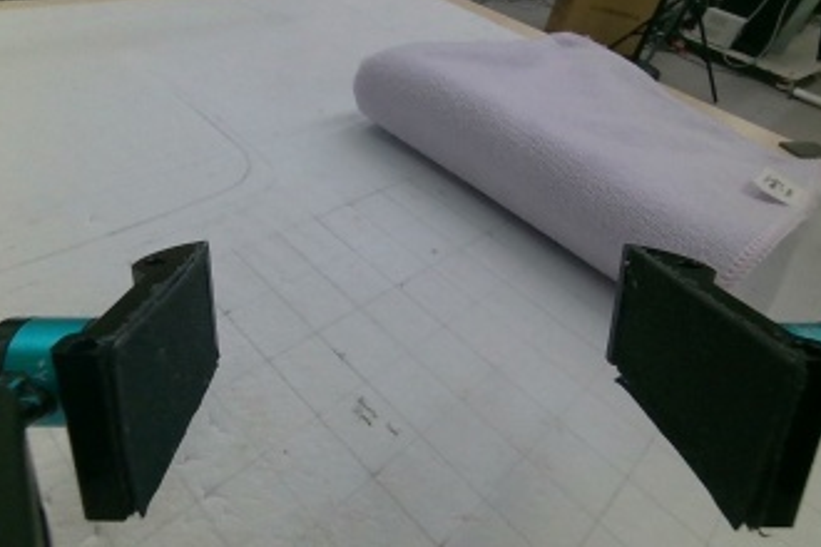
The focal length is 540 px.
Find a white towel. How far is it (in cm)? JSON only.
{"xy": [546, 120], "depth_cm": 23.5}
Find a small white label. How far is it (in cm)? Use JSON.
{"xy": [777, 185], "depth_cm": 23.1}
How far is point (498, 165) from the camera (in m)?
0.232
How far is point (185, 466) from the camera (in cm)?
13.8
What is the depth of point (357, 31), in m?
0.409
